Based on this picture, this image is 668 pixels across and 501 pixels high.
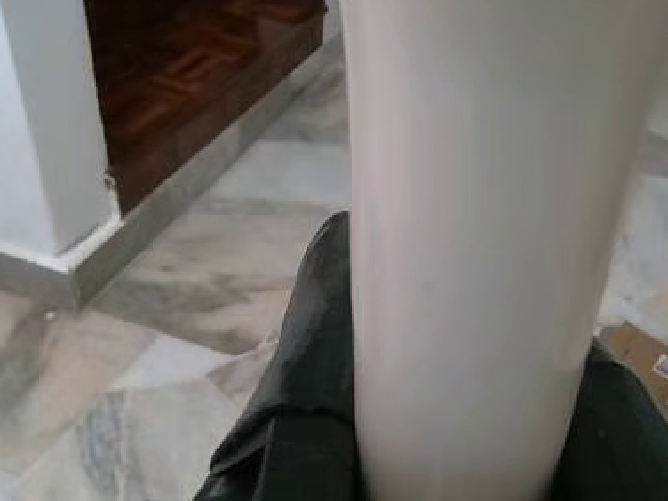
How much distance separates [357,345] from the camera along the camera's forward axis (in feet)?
0.214

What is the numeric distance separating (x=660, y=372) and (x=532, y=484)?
1220 millimetres

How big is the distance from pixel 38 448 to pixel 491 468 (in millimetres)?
1044

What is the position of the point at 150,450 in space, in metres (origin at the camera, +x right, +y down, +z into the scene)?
(-0.255, 0.280, 0.992)

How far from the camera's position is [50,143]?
1.065 m

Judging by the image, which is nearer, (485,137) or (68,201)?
(485,137)

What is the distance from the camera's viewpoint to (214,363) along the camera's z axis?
1.126m

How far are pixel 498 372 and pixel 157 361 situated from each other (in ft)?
3.652

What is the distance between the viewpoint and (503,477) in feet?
0.205

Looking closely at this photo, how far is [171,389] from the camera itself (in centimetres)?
107.8

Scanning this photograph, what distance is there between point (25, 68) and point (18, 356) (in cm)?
42.7

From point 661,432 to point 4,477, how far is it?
1.040 m

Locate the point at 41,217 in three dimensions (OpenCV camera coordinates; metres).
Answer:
(-0.437, -0.046, 1.107)

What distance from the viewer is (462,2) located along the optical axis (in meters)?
0.070

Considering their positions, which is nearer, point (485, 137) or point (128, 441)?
point (485, 137)

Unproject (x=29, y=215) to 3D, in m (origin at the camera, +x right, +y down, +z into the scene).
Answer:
(-0.458, -0.049, 1.115)

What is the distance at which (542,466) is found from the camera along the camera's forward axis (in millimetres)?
64

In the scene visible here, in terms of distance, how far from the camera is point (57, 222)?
44.31 inches

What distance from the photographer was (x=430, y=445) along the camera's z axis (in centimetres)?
6.2

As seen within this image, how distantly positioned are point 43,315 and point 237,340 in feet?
1.036
